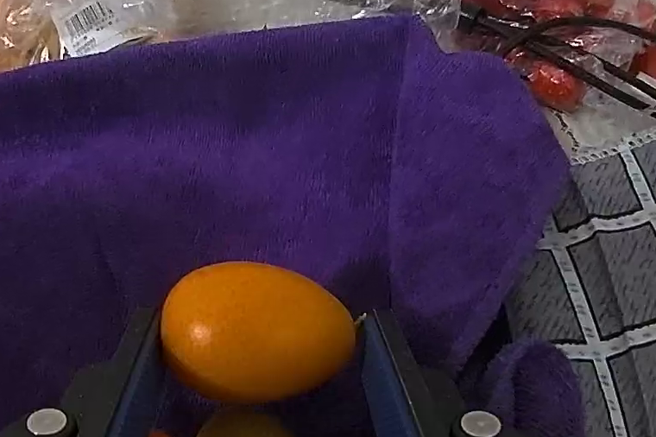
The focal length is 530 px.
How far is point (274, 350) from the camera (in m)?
0.10
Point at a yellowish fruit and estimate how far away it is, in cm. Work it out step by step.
Pixel: (246, 331)
Endpoints: (160, 332), (355, 332)
Size in the image = 355 − 160 = 195 px
True size ≈ 4.1 cm
Depth = focal length × true size ÷ size in the image = 530 × 4.1 ÷ 195 = 11.1 cm
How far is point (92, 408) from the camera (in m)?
0.08
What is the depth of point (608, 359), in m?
0.12
